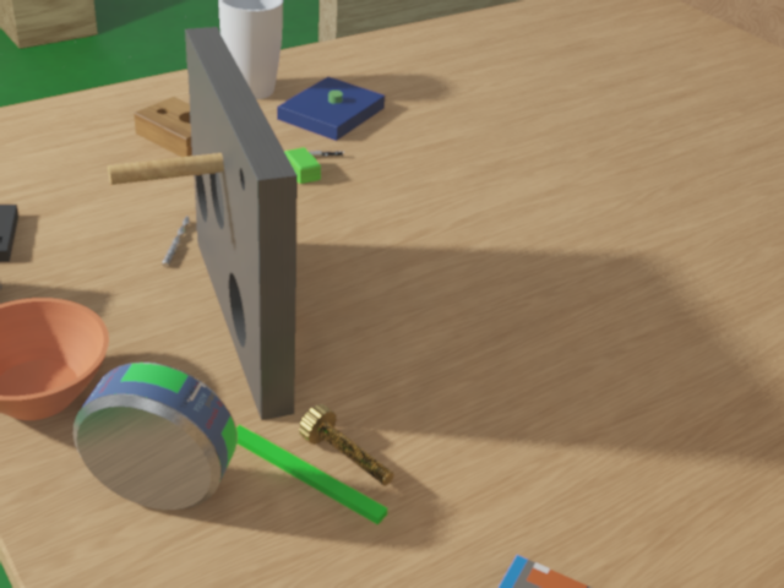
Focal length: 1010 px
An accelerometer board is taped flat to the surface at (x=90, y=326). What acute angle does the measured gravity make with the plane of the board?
24 deg
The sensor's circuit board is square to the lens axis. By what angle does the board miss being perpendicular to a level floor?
37 deg
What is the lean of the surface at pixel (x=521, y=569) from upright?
81 deg
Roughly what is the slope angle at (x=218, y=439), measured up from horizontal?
68 deg
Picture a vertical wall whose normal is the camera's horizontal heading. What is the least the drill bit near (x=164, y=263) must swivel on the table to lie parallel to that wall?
84 deg
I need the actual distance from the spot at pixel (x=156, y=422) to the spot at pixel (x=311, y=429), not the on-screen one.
4 inches
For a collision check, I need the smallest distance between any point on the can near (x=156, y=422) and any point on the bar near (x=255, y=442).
1 inch
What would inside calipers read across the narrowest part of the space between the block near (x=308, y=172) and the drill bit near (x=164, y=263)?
4 inches
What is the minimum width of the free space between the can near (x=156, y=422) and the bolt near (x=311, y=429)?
2 inches
